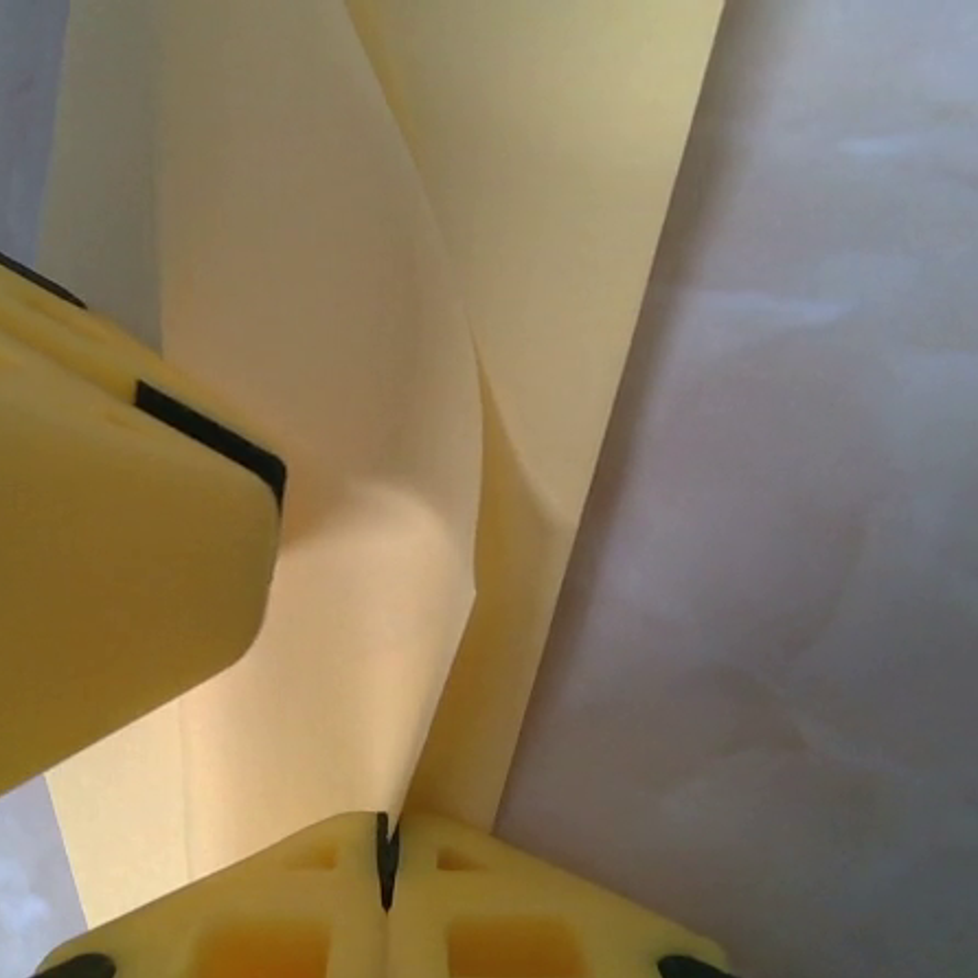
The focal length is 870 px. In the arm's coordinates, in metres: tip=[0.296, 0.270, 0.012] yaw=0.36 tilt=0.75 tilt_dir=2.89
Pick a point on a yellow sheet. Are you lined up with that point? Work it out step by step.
Yellow sheet: at (417, 297)
Where the gripper would land, going straight down: (407, 852)
Offset right in the image ≈ 0.003 m
Offset up in the image ≈ 0.060 m
Image right, in the arm's axes = (cos(yaw), sin(yaw)) = (cos(0.36), sin(0.36)) = (0.936, 0.352)
Image up, in the arm's axes = (-sin(yaw), cos(yaw)) = (-0.352, 0.936)
Move = offset right · image right + offset up · image up = 0.003 · (0.936, 0.352) + 0.060 · (-0.352, 0.936) = (-0.018, 0.057) m
Target = tip + move = (0.296, 0.270) + (-0.018, 0.057) = (0.278, 0.327) m
Length of the move = √((-0.018)² + 0.057²) = 0.060 m
Lined up (within 0.02 m)? 0.060 ≥ 0.02, so no
